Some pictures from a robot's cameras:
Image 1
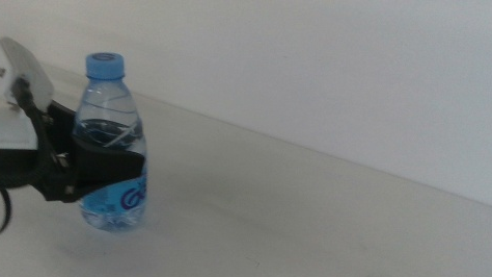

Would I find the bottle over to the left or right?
left
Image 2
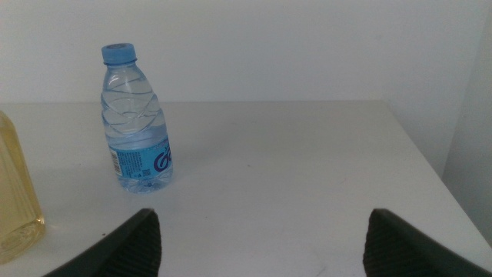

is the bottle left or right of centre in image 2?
left
